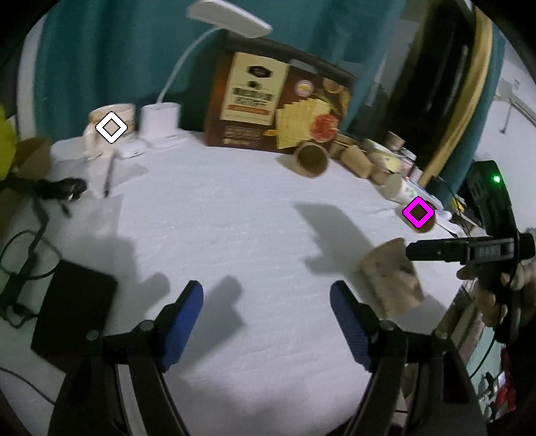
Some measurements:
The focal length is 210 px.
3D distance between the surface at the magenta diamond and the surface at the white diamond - 68.4 cm.
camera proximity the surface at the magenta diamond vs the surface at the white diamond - The surface at the white diamond.
